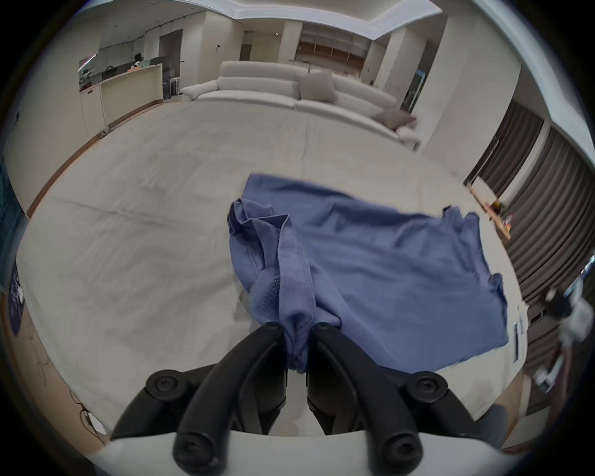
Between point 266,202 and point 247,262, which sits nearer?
point 247,262

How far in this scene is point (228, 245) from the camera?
207 millimetres

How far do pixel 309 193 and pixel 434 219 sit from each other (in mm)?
297

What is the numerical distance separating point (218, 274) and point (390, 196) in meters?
0.377

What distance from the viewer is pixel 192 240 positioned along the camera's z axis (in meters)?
0.200

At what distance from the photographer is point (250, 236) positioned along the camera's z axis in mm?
175

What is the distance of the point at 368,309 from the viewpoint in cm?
16.2

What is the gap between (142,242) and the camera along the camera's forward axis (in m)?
0.179

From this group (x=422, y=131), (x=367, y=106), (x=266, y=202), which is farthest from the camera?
(x=367, y=106)

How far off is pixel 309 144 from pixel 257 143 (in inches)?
5.57

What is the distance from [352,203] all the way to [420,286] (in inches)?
6.16

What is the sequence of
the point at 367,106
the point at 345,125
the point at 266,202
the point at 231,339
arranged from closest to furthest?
the point at 231,339 < the point at 266,202 < the point at 345,125 < the point at 367,106

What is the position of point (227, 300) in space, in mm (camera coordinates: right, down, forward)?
(-75, 66, 170)

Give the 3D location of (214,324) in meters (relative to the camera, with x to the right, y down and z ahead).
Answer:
(-0.084, 0.087, 0.153)

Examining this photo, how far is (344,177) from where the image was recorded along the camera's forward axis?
360 mm

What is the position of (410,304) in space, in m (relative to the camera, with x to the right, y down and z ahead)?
(0.136, 0.080, 0.176)

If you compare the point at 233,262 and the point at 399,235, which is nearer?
the point at 233,262

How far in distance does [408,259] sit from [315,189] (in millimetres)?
181

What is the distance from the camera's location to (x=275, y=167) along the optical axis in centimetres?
32.9

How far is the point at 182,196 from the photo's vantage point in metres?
0.238

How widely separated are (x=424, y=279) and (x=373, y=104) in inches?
92.40

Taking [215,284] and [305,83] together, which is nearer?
[215,284]

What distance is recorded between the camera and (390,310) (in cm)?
16.8
